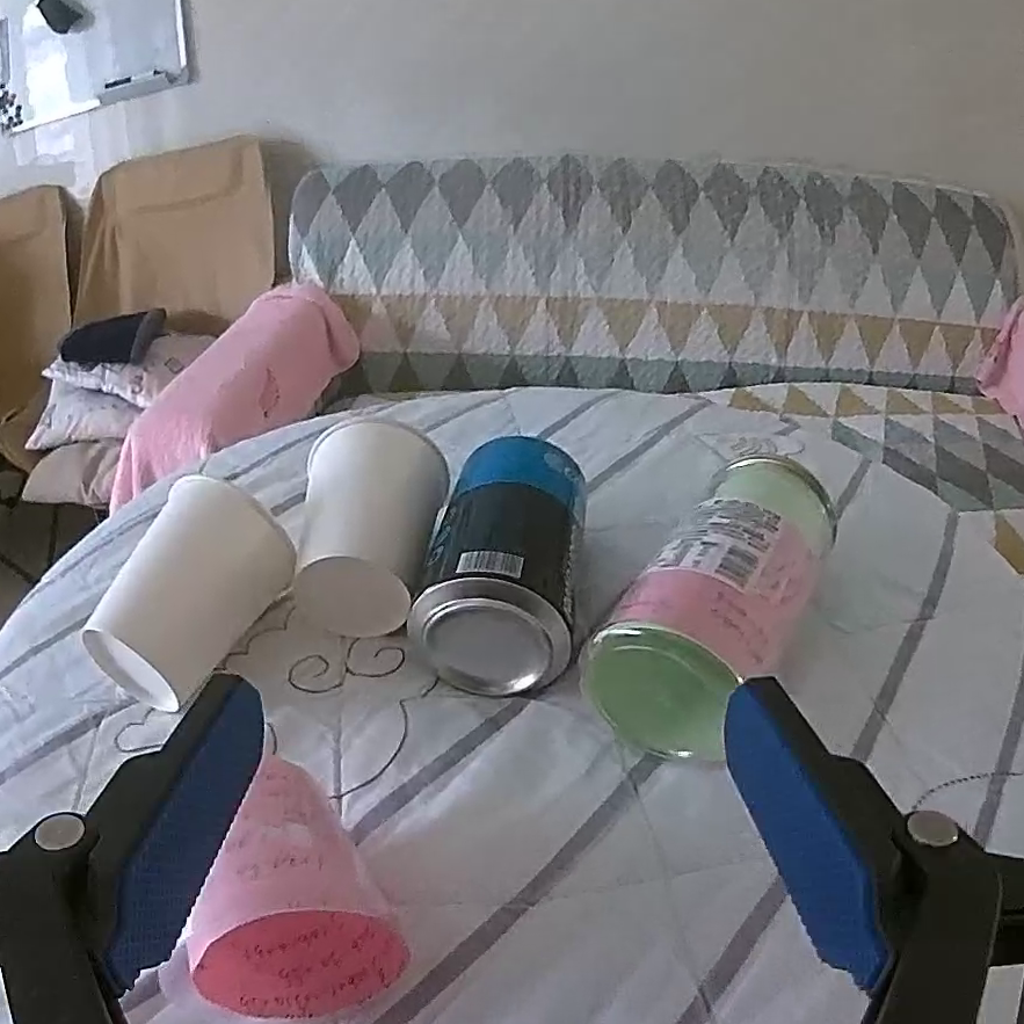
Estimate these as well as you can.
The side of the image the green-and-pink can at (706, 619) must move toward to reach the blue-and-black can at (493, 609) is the left.
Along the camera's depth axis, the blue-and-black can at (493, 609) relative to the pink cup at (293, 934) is farther.
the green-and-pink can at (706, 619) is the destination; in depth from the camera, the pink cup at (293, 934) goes farther
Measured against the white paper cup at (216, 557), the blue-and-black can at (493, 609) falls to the right in the image.
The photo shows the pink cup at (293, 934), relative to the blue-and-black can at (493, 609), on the left.
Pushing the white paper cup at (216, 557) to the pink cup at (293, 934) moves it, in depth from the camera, closer
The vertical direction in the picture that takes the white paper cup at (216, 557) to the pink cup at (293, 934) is down.
